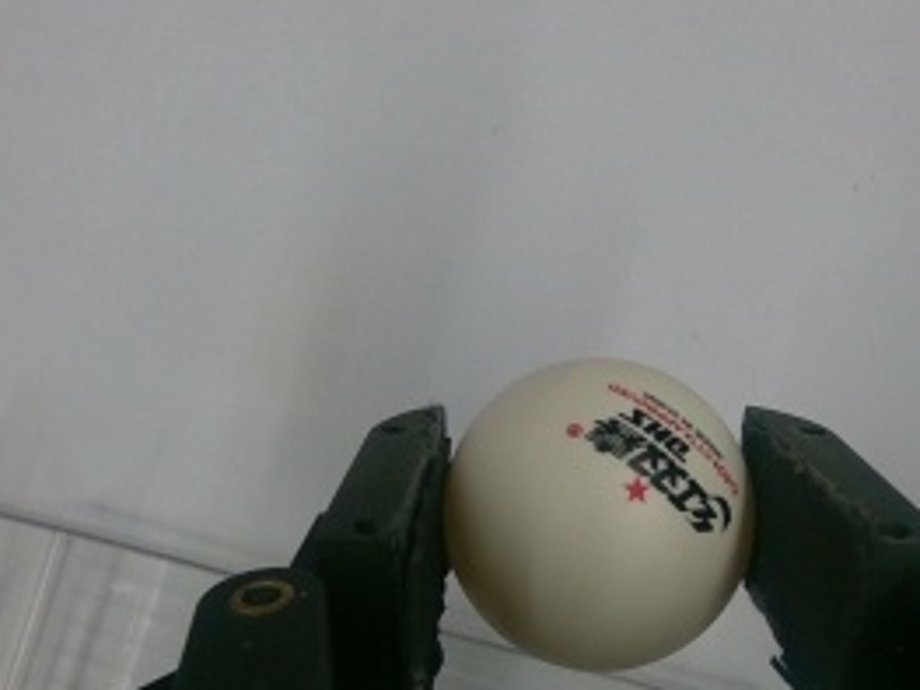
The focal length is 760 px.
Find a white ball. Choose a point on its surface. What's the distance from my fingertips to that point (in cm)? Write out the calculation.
Where the fingertips would meet: pixel (593, 471), depth ≈ 11.4 cm
White ball: pixel (596, 481), depth ≈ 7.3 cm
Ahead = object depth − fingertip depth = 7.3 − 11.4 = -4.1 cm
Right of the fingertips ≈ -0.3 cm
Down from the fingertips ≈ -0.2 cm
Straight-line distance = √(ahead² + right² + down²) = √((-4.1)² + (-0.3)² + (-0.2)²) = 4.1 cm
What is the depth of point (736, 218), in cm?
26.3
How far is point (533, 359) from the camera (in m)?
0.266
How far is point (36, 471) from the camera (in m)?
0.290
